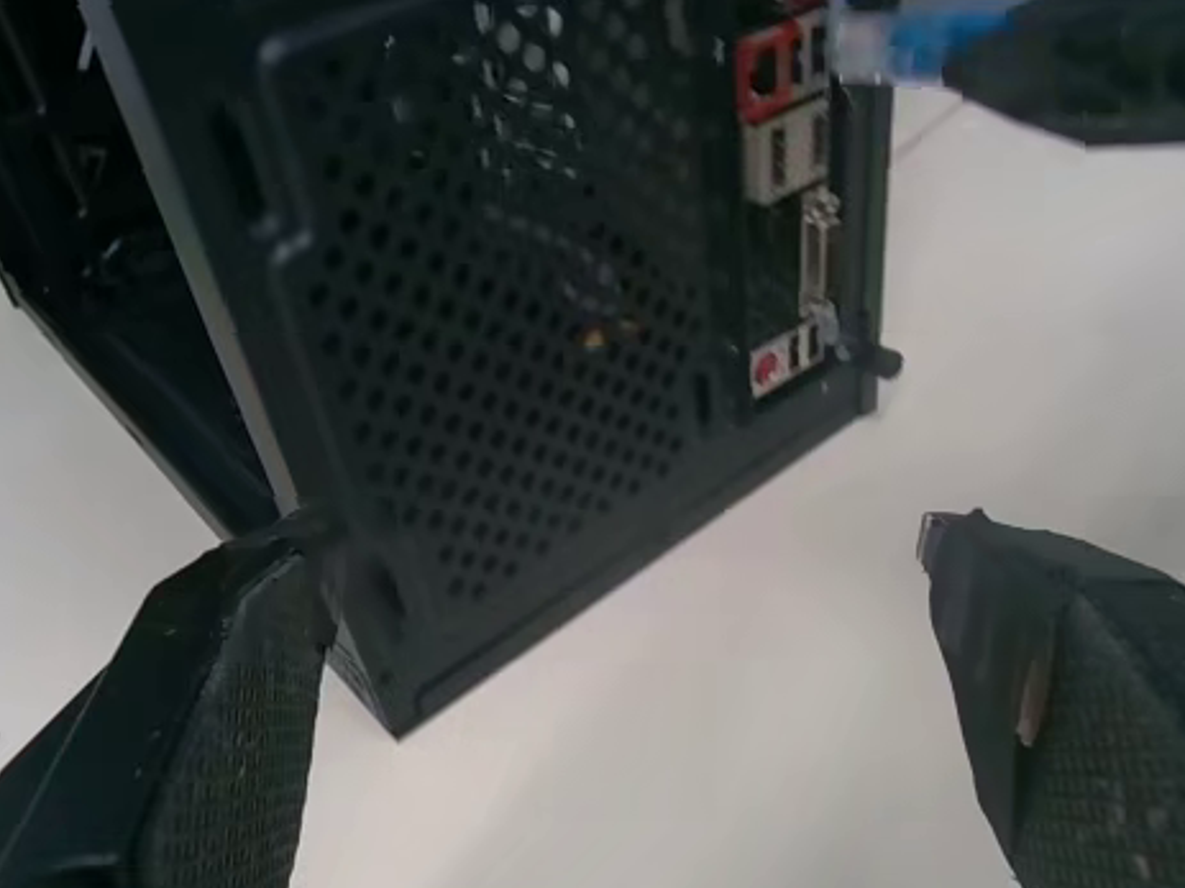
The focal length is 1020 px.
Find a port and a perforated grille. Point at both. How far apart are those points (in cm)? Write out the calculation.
Port: at (789, 147), depth: about 24.9 cm
Perforated grille: at (497, 287), depth: about 21.1 cm
Difference in the image plane: about 8.1 cm
Depth difference = 24.9 - 21.1 = 3.8 cm
Total distance = sqrt(difference in the image plane^2 + depth difference^2) = sqrt(8.1^2 + 3.8^2) = 8.9 cm
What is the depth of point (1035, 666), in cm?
8.1
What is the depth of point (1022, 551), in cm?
8.5
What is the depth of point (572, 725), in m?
0.247
